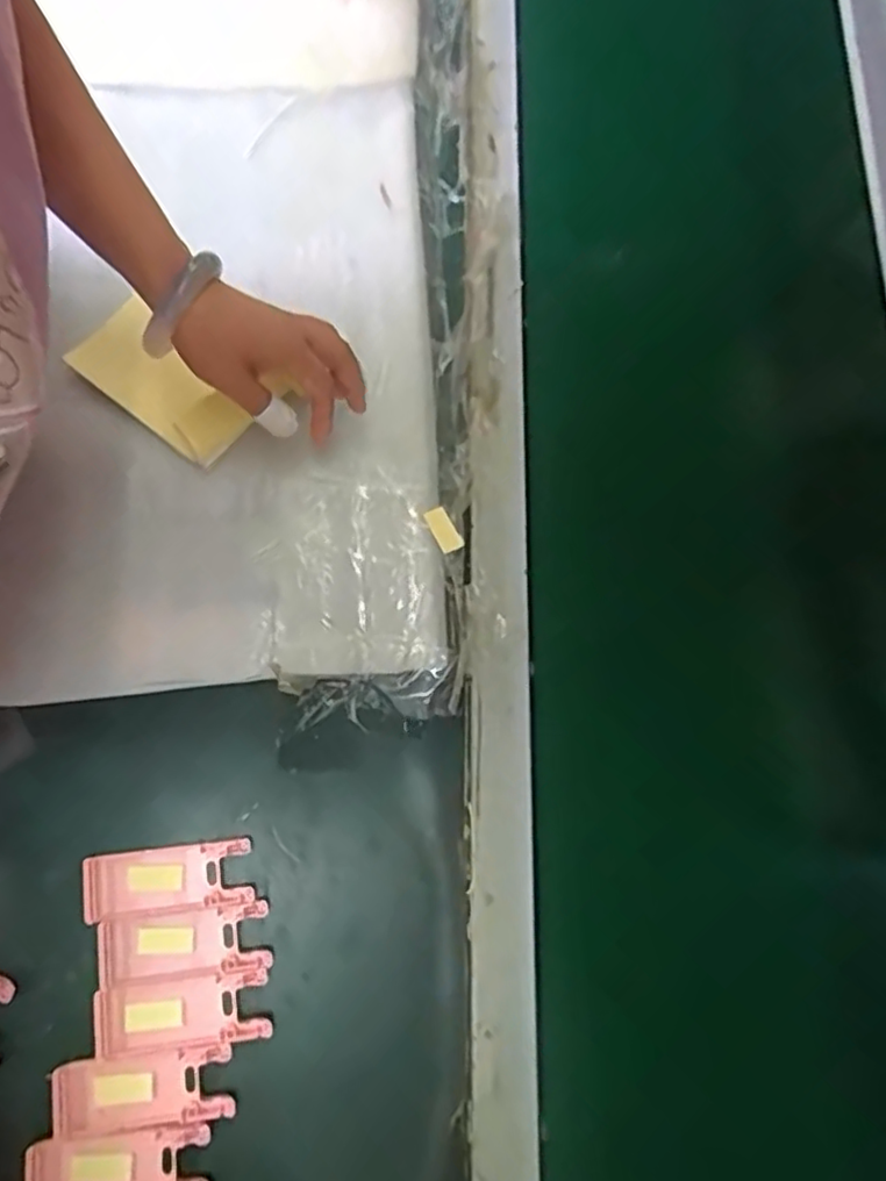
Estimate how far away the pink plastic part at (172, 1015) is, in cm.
44.7
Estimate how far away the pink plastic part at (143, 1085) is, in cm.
43.4
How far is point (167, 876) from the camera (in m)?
0.463
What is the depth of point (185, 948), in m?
0.453
